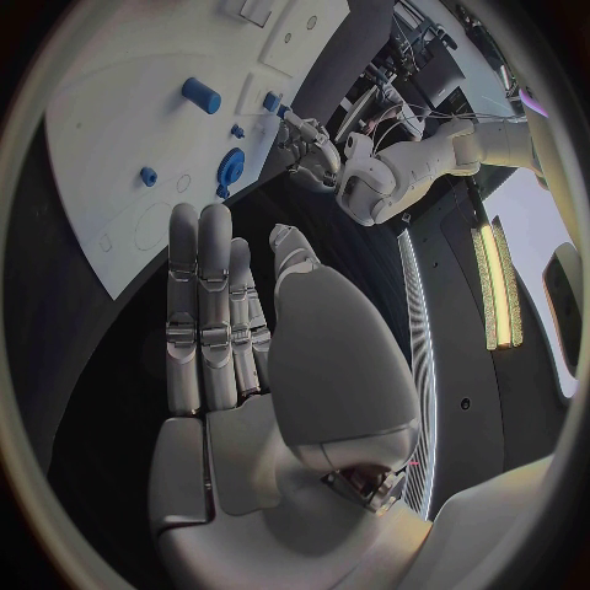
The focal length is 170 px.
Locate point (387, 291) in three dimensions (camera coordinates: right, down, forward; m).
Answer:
(1.120, -0.023, 1.715)

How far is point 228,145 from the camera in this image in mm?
214

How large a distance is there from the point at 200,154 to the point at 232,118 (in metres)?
0.062

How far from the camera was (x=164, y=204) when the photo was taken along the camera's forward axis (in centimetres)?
17.3

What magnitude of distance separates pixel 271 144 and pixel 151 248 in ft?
1.066

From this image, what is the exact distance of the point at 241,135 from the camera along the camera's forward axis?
20.0cm

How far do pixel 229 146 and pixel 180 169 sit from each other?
9.8 cm

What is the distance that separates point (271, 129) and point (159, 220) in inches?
10.59

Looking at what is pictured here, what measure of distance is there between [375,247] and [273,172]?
1.787 metres

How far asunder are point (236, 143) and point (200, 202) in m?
0.104

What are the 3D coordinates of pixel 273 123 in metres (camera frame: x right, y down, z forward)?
(-0.036, -0.288, 0.276)

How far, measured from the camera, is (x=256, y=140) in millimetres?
275

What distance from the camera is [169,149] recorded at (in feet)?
0.402

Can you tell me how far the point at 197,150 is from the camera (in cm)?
16.5

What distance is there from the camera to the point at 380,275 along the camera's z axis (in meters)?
1.700

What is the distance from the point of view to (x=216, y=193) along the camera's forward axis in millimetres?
278

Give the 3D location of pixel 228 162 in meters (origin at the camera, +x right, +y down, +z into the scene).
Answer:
(-0.105, -0.177, 0.233)

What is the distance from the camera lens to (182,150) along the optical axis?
14.2cm
